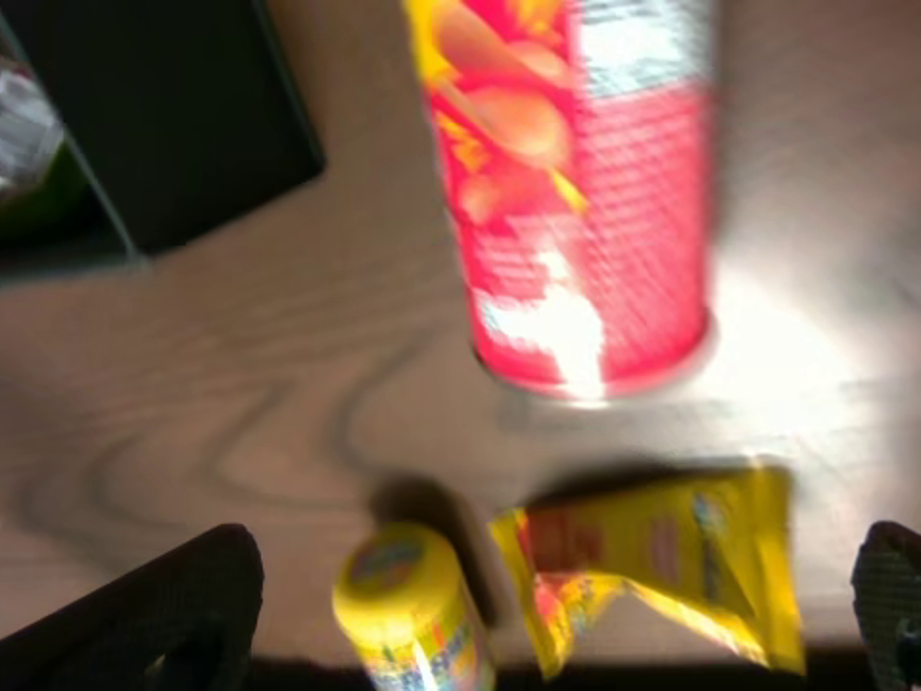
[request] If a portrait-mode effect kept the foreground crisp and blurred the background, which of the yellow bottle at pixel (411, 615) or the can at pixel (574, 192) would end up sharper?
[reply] the can
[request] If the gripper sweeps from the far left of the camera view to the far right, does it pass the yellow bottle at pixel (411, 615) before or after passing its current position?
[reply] before
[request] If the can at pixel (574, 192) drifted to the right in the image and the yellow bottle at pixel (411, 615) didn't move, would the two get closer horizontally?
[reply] no
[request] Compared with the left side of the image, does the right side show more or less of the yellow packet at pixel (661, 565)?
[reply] more
